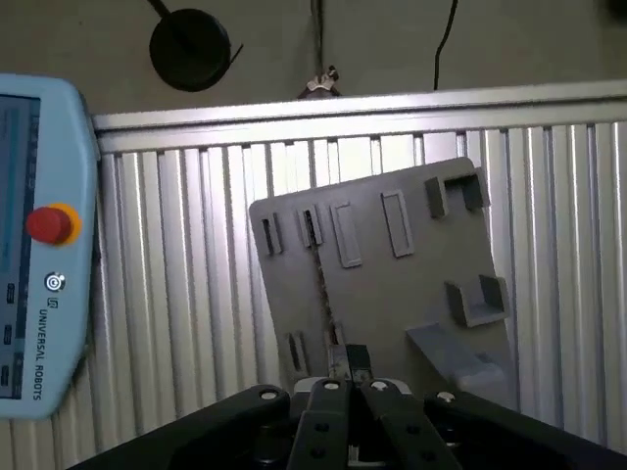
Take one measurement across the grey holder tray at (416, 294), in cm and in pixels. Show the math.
Real span ~ 19.7 cm
Opposite edges: (274, 326), (500, 278)
Span in the image = sqrt((500 - 274)**2 + (326 - 278)**2) = 231 px
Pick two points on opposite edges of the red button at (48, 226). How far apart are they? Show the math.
Real span ~ 2.9 cm
Opposite edges: (46, 243), (52, 208)
Span in the image = sqrt((52 - 46)**2 + (243 - 208)**2) = 36 px
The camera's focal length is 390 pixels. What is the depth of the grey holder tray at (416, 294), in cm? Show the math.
Distance from the camera = focal length * real span / span in the image = 390 * 19.7 / 231 = 33.3 cm
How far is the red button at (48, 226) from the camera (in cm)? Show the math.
Distance from the camera = focal length * real span / span in the image = 390 * 2.9 / 36 = 31.4 cm
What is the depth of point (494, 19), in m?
1.136
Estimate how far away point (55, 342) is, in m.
0.327
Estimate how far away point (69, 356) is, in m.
0.329
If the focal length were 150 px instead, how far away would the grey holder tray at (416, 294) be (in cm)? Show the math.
Distance from the camera = focal length * real span / span in the image = 150 * 19.7 / 231 = 12.8 cm
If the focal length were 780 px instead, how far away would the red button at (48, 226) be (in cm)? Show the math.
Distance from the camera = focal length * real span / span in the image = 780 * 2.9 / 36 = 62.8 cm
